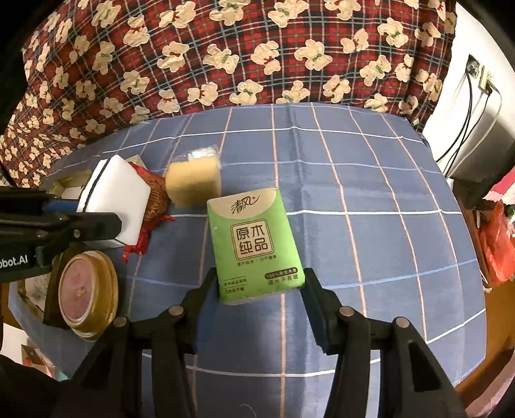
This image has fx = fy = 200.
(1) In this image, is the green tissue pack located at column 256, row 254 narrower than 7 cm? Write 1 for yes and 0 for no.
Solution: 1
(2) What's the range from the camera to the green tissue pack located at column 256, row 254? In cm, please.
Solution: 10.9 cm
